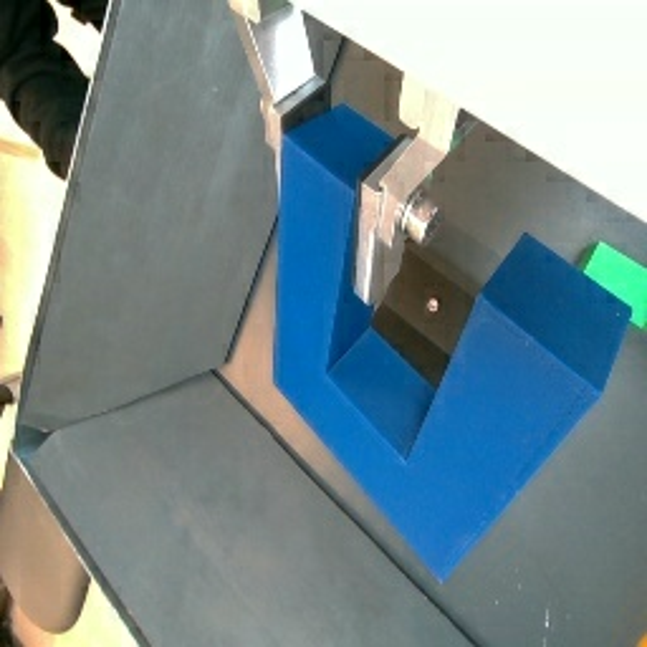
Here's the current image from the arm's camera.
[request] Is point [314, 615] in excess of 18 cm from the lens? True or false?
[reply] true
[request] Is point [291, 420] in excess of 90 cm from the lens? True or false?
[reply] false
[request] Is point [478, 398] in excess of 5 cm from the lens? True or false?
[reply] true
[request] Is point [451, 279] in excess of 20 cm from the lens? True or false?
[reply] true
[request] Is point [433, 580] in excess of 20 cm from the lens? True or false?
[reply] true
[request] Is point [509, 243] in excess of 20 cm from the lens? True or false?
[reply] true
